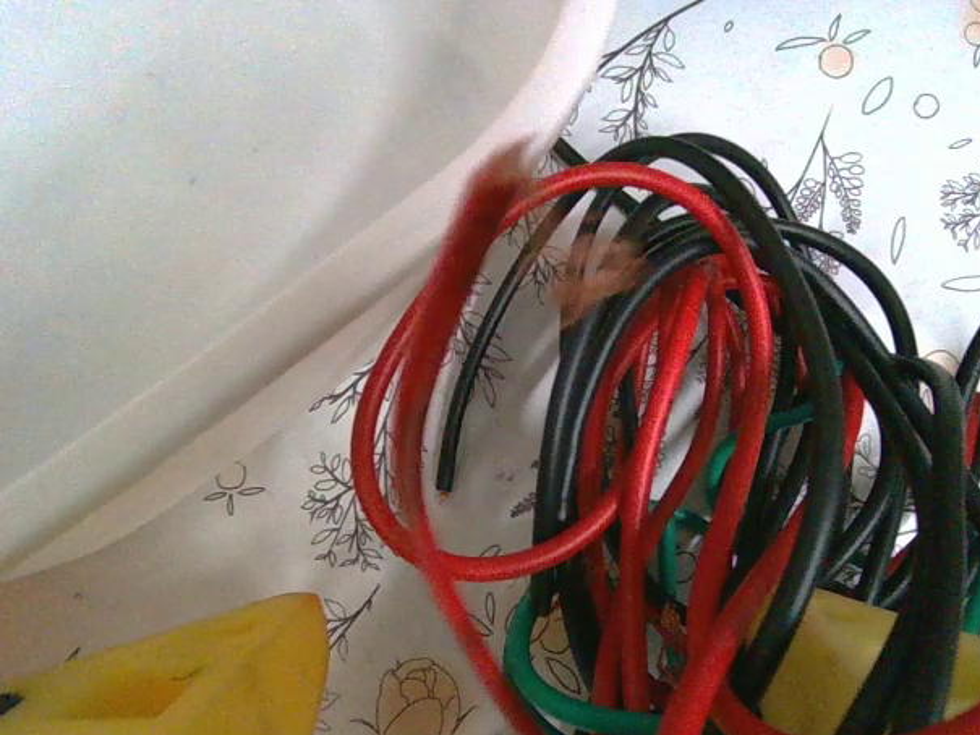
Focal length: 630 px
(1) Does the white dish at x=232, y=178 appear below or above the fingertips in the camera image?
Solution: Above
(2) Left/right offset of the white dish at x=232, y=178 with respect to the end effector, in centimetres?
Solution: Left: 6.2cm
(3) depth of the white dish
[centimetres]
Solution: 12.9cm
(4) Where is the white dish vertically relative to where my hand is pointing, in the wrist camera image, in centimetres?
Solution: Up: 5.5cm
